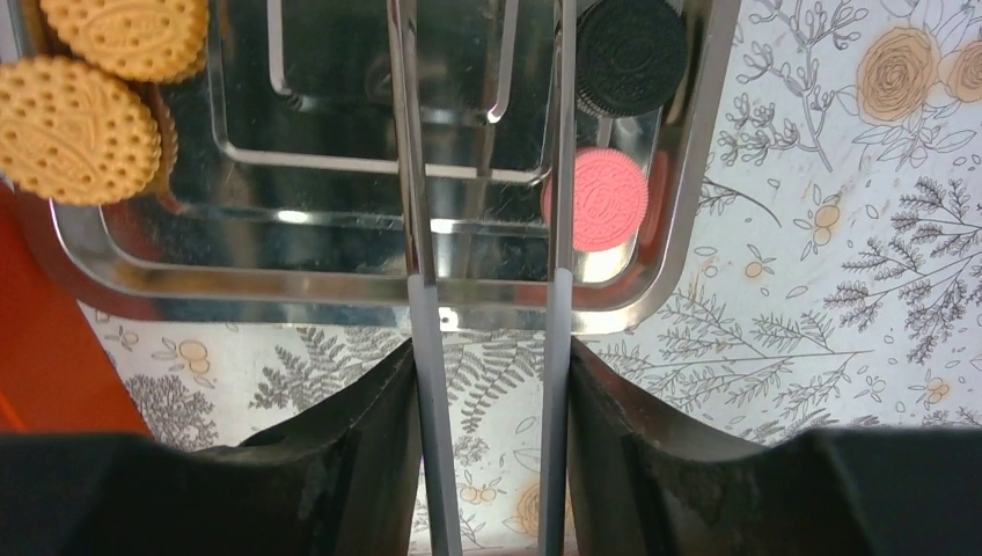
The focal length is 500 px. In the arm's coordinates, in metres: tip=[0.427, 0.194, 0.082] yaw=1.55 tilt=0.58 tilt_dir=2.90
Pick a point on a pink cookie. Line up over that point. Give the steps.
Pink cookie: pixel (608, 176)
Where the gripper would land: (470, 272)
Offset right in the picture ~ 0.057 m
Offset up in the picture ~ 0.041 m
Picture right, in the arm's axes = (cos(yaw), sin(yaw)) = (cos(1.55), sin(1.55)) = (0.021, 1.000)
Picture up, in the arm's axes = (-sin(yaw), cos(yaw)) = (-1.000, 0.021)
Move = offset right * picture right + offset up * picture up = 0.057 * (0.021, 1.000) + 0.041 * (-1.000, 0.021) = (-0.040, 0.058) m
Target = tip + move = (0.427, 0.194) + (-0.040, 0.058) = (0.387, 0.252) m
Distance to move = sqrt((-0.040)**2 + 0.058**2) = 0.070 m
Lined up before moving (within 0.02 m)? 0.070 >= 0.02, so no
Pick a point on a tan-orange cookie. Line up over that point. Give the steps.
Tan-orange cookie: pixel (80, 138)
Where the gripper would land: (470, 272)
Offset right in the picture ~ -0.133 m
Offset up in the picture ~ 0.060 m
Picture right, in the arm's axes = (cos(yaw), sin(yaw)) = (cos(1.55), sin(1.55)) = (0.021, 1.000)
Picture up, in the arm's axes = (-sin(yaw), cos(yaw)) = (-1.000, 0.021)
Move = offset right * picture right + offset up * picture up = -0.133 * (0.021, 1.000) + 0.060 * (-1.000, 0.021) = (-0.063, -0.132) m
Target = tip + move = (0.427, 0.194) + (-0.063, -0.132) = (0.364, 0.062) m
Distance to move = sqrt((-0.063)**2 + (-0.132)**2) = 0.146 m
Lined up before moving (within 0.02 m)? 0.146 >= 0.02, so no
